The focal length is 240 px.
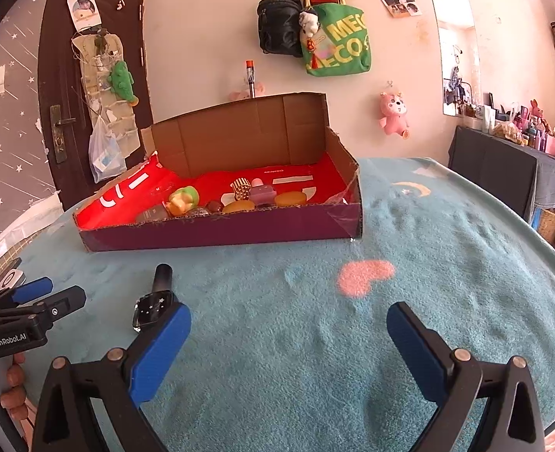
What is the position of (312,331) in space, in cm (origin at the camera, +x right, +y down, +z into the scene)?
(2.2, 6.6, 13.9)

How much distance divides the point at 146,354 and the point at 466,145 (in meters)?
1.44

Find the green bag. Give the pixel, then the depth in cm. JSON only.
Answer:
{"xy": [336, 45], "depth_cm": 82.4}

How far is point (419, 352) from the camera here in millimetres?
68

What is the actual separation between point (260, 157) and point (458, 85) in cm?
133.3

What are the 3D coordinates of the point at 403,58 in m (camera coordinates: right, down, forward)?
(0.654, -0.903, 0.904)

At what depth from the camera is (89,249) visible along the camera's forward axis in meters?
0.26

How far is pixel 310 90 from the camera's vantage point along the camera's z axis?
1.10 metres

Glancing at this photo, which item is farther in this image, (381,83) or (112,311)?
(381,83)

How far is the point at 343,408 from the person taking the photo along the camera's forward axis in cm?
9.1

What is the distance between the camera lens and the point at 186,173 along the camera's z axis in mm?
470

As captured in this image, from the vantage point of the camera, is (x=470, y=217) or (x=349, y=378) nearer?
(x=349, y=378)

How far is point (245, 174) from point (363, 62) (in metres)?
0.92

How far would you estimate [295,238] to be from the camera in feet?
0.75

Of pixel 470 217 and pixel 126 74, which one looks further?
pixel 126 74

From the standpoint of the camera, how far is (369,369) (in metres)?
0.11

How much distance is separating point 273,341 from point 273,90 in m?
1.27

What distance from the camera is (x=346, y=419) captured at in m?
0.09
